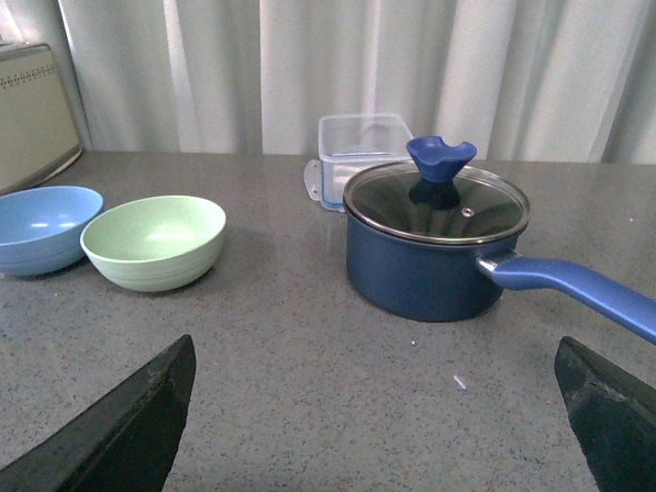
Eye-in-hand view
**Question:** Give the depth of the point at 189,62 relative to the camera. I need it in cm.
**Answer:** 70.4

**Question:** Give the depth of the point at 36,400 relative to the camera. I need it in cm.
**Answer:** 32.0

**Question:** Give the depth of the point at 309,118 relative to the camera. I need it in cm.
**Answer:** 76.3

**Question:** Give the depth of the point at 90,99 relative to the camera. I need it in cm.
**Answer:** 74.6

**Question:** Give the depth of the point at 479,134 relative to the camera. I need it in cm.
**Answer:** 74.6

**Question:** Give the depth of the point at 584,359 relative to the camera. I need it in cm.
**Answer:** 9.0

